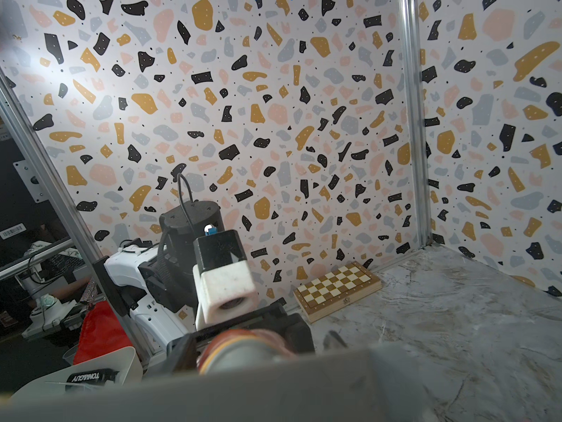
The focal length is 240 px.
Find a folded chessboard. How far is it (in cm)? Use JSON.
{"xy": [336, 285], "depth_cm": 73.3}
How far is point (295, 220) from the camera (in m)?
0.766
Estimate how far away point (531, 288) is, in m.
0.570
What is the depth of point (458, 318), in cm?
55.5
